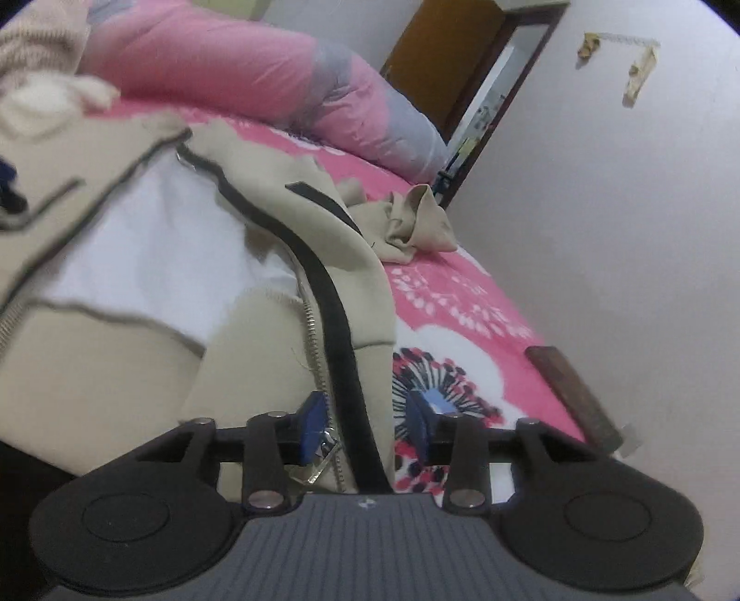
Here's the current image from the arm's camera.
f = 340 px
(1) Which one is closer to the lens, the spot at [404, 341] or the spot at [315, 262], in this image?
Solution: The spot at [315, 262]
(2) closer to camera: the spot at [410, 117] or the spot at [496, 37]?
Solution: The spot at [410, 117]
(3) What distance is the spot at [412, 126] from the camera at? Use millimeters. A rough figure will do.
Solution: Approx. 910 millimetres
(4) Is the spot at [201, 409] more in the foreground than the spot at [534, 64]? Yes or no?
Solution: Yes
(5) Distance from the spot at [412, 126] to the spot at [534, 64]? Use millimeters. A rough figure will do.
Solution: Approx. 1400 millimetres
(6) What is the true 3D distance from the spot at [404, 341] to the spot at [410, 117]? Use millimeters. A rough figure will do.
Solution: Approx. 898 millimetres
